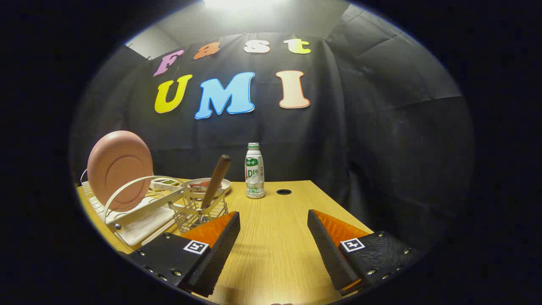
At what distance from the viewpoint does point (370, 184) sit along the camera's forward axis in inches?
21.34

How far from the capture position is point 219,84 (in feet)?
2.239

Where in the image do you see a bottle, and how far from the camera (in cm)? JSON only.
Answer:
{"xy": [255, 171], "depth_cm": 42.0}

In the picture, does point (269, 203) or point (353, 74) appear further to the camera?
point (353, 74)

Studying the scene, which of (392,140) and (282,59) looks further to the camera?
(282,59)

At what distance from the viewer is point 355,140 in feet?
2.058

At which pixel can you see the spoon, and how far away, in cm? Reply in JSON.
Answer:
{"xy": [216, 180], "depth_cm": 15.6}

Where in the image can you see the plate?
(120,169)

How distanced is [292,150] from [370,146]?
1.300ft

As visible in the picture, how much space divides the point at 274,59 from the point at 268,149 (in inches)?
27.27

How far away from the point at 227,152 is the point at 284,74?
621 millimetres

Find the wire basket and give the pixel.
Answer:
[199, 214]

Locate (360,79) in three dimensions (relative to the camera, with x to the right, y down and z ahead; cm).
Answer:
(47.2, -50.4, 53.8)

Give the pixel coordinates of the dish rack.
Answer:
(139, 209)

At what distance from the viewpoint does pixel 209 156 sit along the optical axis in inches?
26.62

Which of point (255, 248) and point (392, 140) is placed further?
point (392, 140)

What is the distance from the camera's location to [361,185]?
1.981ft

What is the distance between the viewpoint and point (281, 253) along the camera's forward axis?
0.564ft

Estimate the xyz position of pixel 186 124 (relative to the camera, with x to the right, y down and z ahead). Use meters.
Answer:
(-0.515, -0.225, 0.667)

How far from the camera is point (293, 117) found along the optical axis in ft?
2.284

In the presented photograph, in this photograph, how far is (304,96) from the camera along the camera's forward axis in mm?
698

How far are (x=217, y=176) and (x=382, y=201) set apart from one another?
2.225 feet
